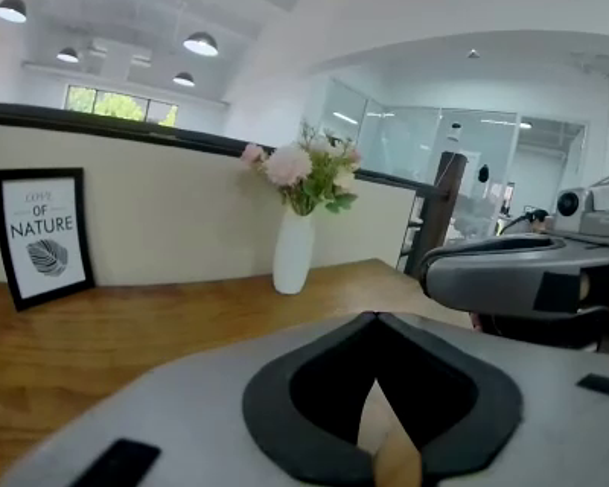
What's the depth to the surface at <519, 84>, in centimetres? 158.0 cm.
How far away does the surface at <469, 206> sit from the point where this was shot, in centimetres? 269.5 cm.
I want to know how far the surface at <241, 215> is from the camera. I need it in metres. 0.509 m.
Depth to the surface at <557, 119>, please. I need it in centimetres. 138.4 cm.
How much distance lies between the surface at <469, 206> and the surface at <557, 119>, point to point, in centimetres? 172.6 cm.
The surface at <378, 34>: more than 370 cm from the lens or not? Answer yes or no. No.
